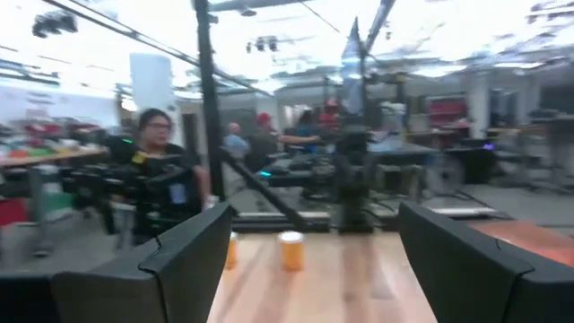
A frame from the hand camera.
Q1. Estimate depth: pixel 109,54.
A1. 441.0 cm

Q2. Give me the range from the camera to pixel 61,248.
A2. 309.2 cm

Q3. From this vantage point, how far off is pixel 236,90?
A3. 488.0 cm

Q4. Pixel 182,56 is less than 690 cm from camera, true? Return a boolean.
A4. true

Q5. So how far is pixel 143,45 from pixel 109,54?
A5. 50.6 cm

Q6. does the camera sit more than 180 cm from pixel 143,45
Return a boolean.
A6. true

